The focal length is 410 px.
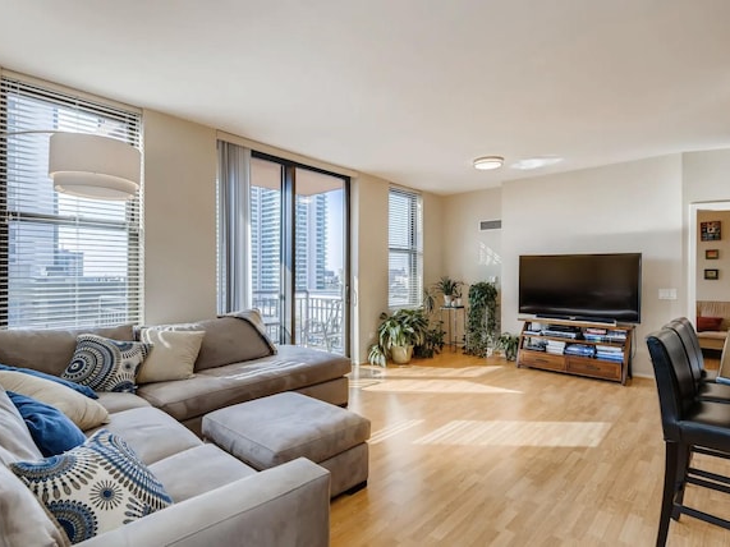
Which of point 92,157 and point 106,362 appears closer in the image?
point 92,157

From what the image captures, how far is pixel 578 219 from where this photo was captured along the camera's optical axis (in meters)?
5.18

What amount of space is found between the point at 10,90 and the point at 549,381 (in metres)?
5.42

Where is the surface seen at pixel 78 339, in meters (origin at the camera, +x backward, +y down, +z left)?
(-2.63, 0.42, 1.83)

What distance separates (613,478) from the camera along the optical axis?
2421 mm

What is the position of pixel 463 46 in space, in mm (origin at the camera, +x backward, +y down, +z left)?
(-2365, -1327, -577)

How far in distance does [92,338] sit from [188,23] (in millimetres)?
1986

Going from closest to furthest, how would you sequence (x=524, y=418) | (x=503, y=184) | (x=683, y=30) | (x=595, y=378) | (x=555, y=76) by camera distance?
(x=683, y=30) < (x=555, y=76) < (x=524, y=418) < (x=595, y=378) < (x=503, y=184)

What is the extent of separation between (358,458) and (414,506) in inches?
15.2

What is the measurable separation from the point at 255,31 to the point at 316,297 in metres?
3.28

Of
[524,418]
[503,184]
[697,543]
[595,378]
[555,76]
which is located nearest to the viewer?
[697,543]

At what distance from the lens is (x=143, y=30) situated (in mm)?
2243

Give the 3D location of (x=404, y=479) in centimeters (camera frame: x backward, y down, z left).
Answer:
(-241, 122, -24)

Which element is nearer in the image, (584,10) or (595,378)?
(584,10)

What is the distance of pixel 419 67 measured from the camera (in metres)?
2.60

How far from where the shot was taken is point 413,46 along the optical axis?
237 centimetres

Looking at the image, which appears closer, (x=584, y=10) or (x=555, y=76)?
(x=584, y=10)

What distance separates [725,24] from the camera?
2.14m

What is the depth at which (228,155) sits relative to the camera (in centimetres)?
394

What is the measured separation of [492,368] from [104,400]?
4225 millimetres

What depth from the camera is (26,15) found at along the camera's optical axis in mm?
2147

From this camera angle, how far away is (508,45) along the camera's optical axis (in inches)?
92.1

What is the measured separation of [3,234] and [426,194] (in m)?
5.21
